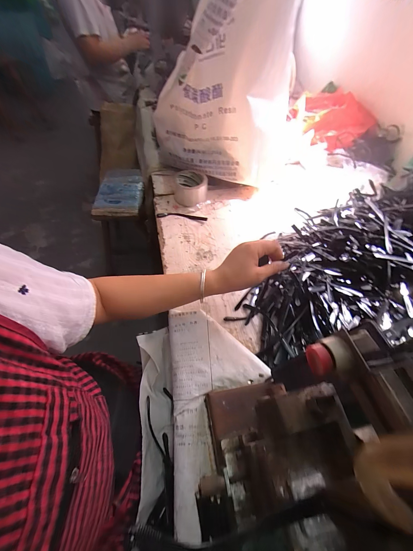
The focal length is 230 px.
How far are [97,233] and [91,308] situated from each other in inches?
73.42

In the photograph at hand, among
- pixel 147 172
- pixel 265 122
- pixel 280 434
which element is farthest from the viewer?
pixel 147 172

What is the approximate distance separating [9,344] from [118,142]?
6.330ft

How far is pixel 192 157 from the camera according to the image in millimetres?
789

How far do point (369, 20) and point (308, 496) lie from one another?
1.466 meters

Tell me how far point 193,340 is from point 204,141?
631 mm

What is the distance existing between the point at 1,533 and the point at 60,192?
2.646 metres

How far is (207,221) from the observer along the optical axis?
69.2cm

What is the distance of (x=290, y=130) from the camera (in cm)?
88.5

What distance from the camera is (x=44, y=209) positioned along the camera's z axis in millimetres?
2189

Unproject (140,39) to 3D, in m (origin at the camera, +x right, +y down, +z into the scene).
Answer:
(-0.432, -1.534, 1.629)

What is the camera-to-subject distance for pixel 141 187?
1381mm

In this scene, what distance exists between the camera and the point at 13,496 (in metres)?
0.161

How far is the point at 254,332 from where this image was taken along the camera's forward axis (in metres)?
0.473

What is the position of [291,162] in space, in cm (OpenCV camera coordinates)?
(33.4, -43.2, 93.1)

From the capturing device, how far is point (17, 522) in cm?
15.9

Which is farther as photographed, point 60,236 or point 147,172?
point 60,236

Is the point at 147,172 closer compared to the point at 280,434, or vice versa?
the point at 280,434

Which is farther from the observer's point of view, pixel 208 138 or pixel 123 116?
pixel 123 116

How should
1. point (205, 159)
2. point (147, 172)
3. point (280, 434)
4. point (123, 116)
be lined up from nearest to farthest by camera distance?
1. point (280, 434)
2. point (205, 159)
3. point (147, 172)
4. point (123, 116)

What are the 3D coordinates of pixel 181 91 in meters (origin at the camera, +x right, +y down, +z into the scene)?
(-0.069, -0.502, 0.673)

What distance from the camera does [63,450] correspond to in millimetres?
208

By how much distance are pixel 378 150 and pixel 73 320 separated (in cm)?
121.5
